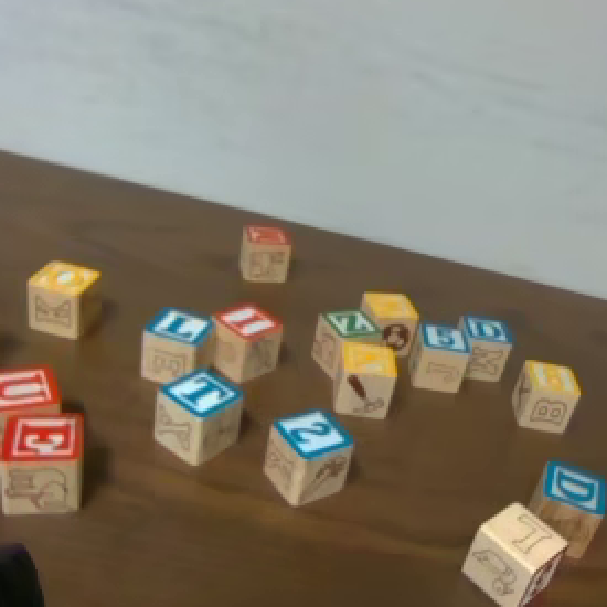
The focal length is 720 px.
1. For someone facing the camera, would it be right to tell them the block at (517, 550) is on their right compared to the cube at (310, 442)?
no
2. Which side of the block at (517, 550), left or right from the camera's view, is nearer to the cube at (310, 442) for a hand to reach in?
left
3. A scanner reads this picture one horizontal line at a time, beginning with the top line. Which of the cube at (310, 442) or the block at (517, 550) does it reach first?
the cube
